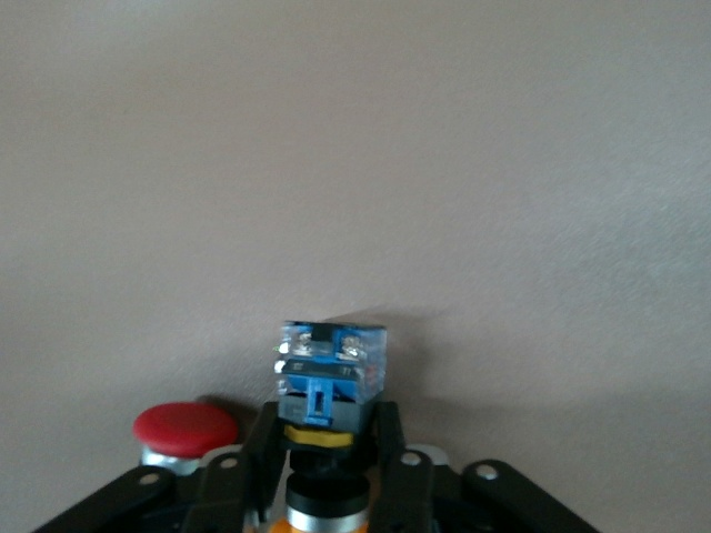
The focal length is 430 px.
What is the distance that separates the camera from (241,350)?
0.187 meters

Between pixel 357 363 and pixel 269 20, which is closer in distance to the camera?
pixel 357 363

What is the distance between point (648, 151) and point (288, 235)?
0.142m

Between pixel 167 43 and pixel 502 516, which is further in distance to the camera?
pixel 167 43

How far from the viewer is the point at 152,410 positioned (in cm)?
16.8

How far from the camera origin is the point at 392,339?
0.171 meters

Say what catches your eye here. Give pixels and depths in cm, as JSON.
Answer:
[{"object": "yellow cap", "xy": [319, 438], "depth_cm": 13.1}, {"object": "red-capped black switch", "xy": [183, 429], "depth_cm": 15.9}]

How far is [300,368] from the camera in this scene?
0.442 feet

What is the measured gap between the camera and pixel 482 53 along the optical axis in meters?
0.172

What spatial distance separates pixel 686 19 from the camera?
0.504ft

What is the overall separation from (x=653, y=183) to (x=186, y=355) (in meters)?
0.201

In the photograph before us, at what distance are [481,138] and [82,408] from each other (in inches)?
8.78

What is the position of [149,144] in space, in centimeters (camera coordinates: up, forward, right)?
(6.1, 21.3, -10.4)

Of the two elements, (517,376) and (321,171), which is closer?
(517,376)

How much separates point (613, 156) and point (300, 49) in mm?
139

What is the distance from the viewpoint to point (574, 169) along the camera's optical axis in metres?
0.159

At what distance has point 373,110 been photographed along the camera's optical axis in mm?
183

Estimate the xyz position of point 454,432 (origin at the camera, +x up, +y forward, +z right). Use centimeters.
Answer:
(-6.2, 16.1, 3.6)
